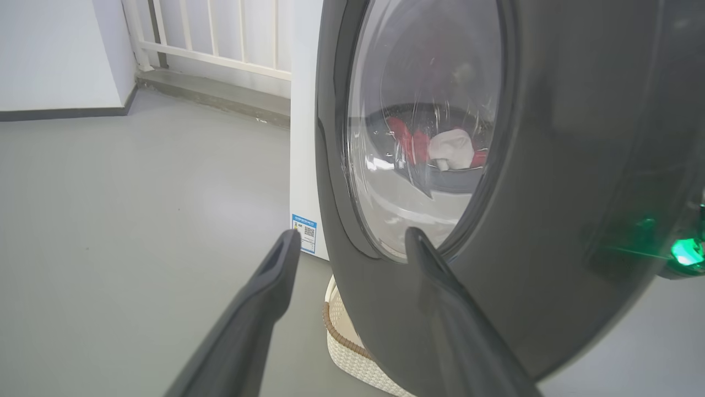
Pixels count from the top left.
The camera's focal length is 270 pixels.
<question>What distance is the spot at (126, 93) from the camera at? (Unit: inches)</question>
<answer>It's about 52.1 inches away.</answer>
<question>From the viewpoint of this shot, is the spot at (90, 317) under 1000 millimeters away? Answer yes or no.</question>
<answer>yes</answer>
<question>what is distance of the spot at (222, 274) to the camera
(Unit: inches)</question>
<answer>Its depth is about 25.9 inches.</answer>
